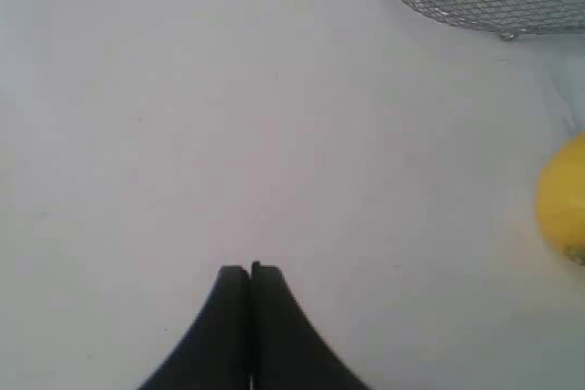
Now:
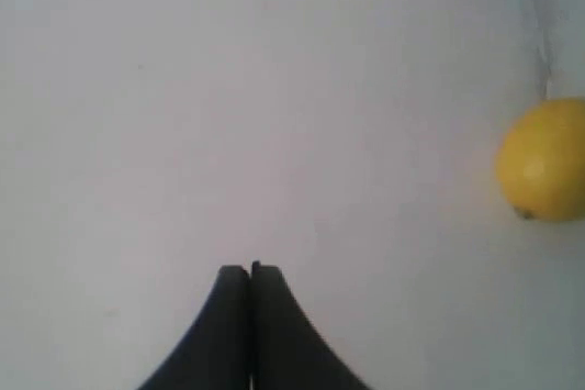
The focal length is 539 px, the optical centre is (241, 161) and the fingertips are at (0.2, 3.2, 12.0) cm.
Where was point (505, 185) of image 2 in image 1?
[545, 221]
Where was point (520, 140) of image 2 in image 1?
[560, 171]
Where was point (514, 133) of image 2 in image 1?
[552, 165]
